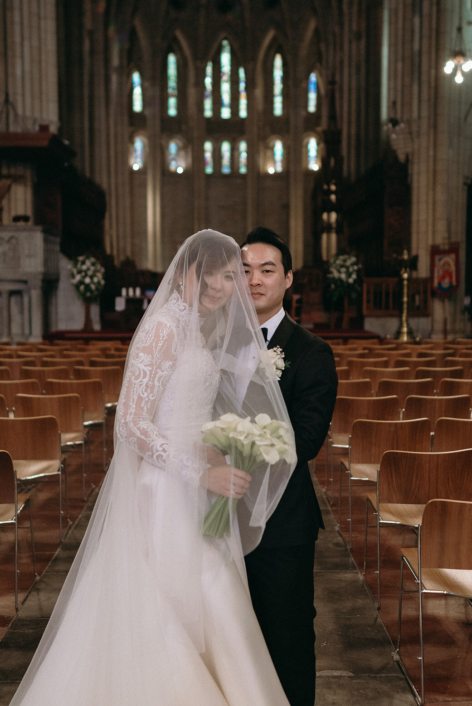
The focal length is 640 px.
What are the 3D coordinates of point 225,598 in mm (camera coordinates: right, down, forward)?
(-30, 706, 1839)

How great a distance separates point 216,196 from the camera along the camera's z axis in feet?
92.6

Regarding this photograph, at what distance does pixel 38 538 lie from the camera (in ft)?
12.9

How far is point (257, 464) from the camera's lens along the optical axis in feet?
5.86

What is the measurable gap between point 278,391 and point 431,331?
13.6m

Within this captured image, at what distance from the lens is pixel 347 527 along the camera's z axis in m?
4.21

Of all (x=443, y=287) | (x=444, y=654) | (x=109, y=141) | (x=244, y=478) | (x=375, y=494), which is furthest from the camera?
(x=109, y=141)

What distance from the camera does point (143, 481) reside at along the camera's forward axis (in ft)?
6.49

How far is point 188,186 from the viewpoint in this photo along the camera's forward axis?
92.3 ft

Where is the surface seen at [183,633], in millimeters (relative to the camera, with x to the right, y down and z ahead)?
(-152, 809, 1845)

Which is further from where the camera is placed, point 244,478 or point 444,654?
point 444,654

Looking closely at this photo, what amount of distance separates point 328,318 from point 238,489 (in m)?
17.1

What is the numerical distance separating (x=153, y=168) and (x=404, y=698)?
26.9 meters

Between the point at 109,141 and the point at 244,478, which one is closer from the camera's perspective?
the point at 244,478

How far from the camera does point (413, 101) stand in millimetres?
15715

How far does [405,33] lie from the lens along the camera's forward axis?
16.2 metres

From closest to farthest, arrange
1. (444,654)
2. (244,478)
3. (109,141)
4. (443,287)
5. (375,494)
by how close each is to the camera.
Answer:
(244,478)
(444,654)
(375,494)
(443,287)
(109,141)

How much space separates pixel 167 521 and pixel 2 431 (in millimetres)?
2089

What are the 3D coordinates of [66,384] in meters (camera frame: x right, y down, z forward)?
(-1.34, 0.25, 5.06)

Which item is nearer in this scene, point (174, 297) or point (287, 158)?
point (174, 297)

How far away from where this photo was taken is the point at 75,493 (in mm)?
4819

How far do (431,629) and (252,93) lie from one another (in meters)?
27.8

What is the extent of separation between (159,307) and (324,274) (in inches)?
686
